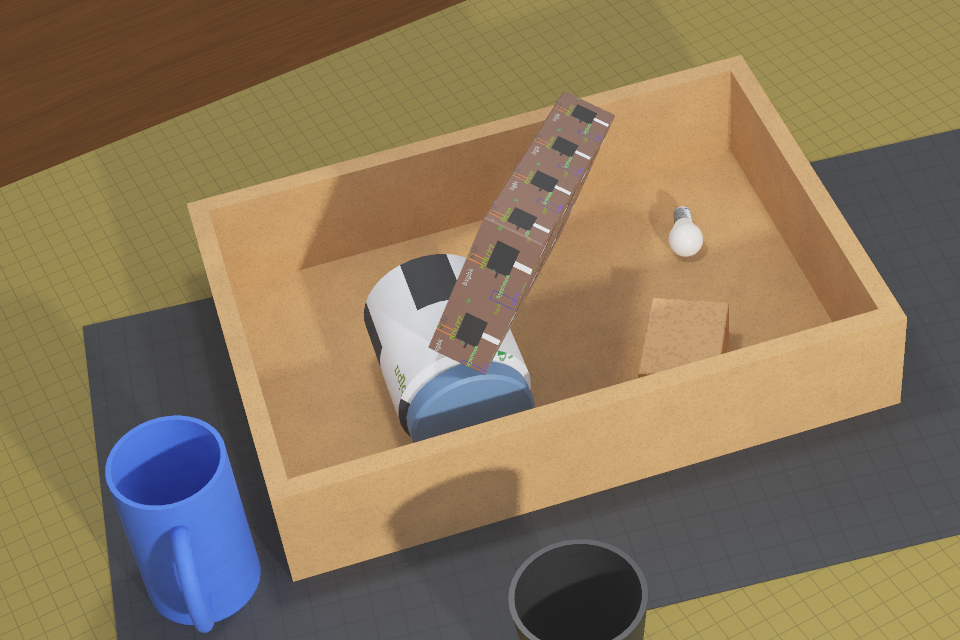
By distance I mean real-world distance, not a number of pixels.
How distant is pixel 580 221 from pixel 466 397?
22.9 cm

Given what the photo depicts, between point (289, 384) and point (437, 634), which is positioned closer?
point (437, 634)

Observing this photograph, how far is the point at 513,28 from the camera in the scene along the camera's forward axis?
149.7cm

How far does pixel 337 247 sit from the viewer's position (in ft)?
4.361

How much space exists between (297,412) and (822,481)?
326mm

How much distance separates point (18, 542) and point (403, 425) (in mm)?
244

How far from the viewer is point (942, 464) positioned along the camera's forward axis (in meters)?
1.171

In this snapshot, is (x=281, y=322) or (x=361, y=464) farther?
(x=281, y=322)

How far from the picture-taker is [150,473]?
113.5cm

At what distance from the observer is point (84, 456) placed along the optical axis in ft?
4.080

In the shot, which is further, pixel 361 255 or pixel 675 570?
pixel 361 255

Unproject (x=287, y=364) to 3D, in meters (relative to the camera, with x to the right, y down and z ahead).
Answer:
(-0.123, 0.028, 1.275)

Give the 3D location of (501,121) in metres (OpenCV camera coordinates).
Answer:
(0.014, -0.130, 1.308)

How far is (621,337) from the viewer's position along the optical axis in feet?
4.142

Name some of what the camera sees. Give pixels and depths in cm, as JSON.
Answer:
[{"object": "bulb", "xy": [685, 233], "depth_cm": 129.1}, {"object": "jar", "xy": [428, 374], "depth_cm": 115.7}]

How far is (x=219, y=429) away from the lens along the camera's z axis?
1.246 metres

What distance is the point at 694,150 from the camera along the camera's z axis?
136.2 cm

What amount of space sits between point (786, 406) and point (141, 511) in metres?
0.382
